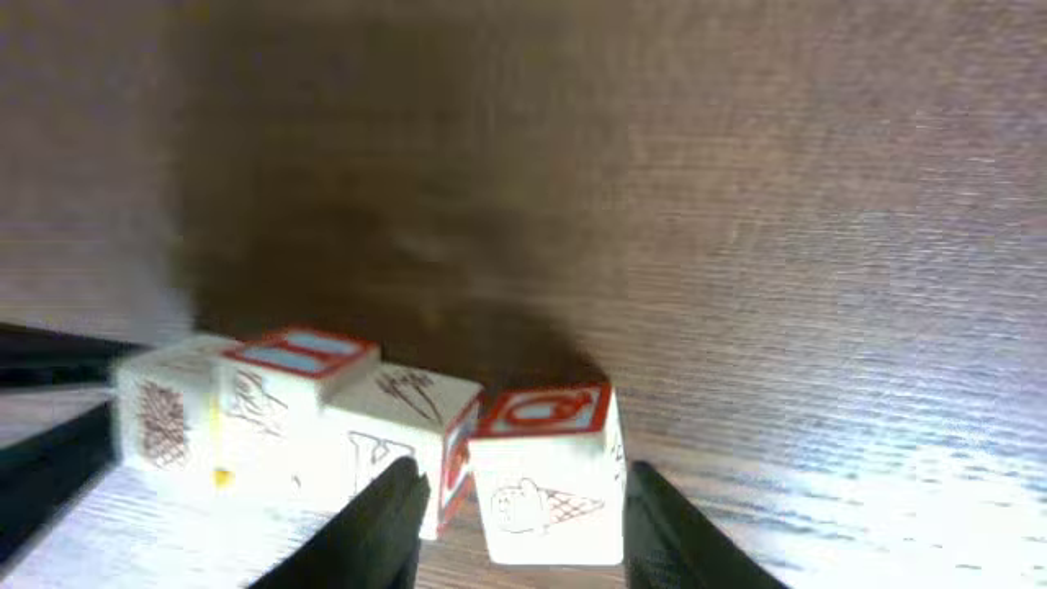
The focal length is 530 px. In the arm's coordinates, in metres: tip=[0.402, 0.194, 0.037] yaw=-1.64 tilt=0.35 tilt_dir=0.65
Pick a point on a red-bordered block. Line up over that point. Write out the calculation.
Red-bordered block: at (553, 409)
Going straight down, the gripper lands at: (531, 457)
Error right in the image ≈ 0.002 m
Error up in the image ≈ 0.004 m
Image right, in the arm's axes = (cos(yaw), sin(yaw)) = (cos(-1.64), sin(-1.64)) = (-0.069, -0.998)
Image up, in the arm's axes = (-sin(yaw), cos(yaw)) = (0.998, -0.069)
Move = error right * image right + error up * image up = 0.002 * (-0.069, -0.998) + 0.004 * (0.998, -0.069) = (0.004, -0.002) m
Target = tip + move = (0.402, 0.194) + (0.004, -0.002) = (0.406, 0.192) m
Length of the move = sqrt(0.004^2 + (-0.002)^2) = 0.004 m
Already lined up (within 0.02 m)? 0.004 < 0.02, so yes
